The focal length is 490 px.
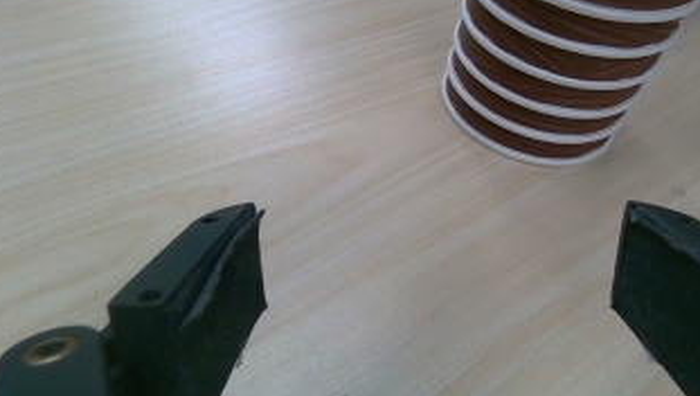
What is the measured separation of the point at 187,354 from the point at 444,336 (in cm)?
10.9

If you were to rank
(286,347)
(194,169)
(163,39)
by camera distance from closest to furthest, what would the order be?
(286,347) < (194,169) < (163,39)

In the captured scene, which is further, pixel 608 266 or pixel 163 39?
pixel 163 39

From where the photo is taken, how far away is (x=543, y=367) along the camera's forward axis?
0.154 m

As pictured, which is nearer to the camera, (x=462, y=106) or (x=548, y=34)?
(x=548, y=34)

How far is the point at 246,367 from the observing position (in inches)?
5.89

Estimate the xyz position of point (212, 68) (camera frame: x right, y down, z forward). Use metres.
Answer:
(-0.066, -0.063, 0.242)

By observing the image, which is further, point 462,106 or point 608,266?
point 462,106

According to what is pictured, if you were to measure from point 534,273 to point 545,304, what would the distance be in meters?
0.013

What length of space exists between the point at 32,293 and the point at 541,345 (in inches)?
6.52

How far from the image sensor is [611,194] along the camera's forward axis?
0.205 metres

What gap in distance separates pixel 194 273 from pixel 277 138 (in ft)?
0.478

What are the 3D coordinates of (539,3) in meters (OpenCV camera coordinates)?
(0.067, -0.069, 0.167)

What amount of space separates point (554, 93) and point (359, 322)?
0.115 meters

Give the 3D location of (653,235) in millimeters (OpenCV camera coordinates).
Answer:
(54, 7, 82)

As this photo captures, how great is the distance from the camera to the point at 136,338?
0.065 metres

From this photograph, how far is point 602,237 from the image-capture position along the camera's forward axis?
18.9cm

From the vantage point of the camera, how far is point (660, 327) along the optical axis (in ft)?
0.265

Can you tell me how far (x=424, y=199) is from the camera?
197mm

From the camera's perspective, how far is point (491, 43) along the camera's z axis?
0.618 feet

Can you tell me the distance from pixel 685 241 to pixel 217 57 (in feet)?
0.734

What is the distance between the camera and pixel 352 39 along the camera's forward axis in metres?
0.268

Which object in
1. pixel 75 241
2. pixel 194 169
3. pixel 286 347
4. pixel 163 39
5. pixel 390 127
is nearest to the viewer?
pixel 286 347
